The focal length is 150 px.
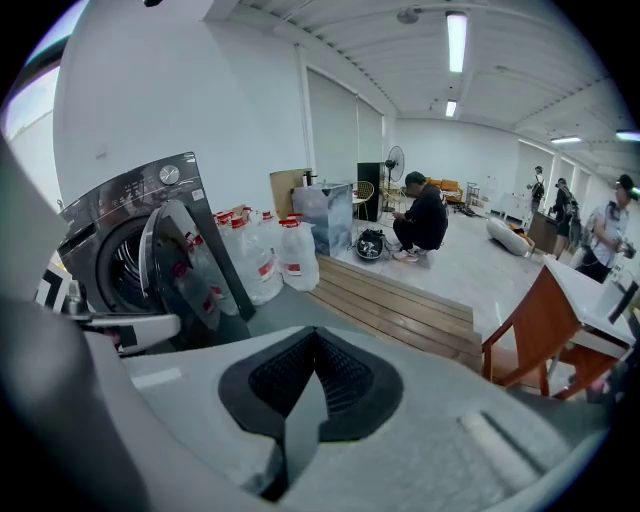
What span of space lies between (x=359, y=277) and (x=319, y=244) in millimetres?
619

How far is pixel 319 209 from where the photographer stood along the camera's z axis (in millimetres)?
1440

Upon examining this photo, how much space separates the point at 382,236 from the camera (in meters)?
1.873

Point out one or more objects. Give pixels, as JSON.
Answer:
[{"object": "machine", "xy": [120, 250]}]

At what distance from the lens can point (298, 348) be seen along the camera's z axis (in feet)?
0.284

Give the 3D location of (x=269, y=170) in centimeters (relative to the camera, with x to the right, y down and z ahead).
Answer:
(-47.7, -85.8, 135.4)

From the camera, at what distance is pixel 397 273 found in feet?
4.574

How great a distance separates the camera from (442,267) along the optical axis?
4.589 feet

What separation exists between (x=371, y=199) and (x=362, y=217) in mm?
367

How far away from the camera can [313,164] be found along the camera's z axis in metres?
1.730

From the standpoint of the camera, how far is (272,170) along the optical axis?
1.376m

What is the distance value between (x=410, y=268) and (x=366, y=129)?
10.740 feet

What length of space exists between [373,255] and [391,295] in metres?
0.699

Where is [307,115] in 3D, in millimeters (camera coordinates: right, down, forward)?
(-116, -1669, 1403)

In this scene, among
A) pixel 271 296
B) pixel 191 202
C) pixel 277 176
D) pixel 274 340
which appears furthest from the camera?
pixel 277 176

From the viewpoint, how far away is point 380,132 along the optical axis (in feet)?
10.925

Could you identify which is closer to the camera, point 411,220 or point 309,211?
point 411,220

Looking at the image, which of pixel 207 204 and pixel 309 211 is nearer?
pixel 207 204
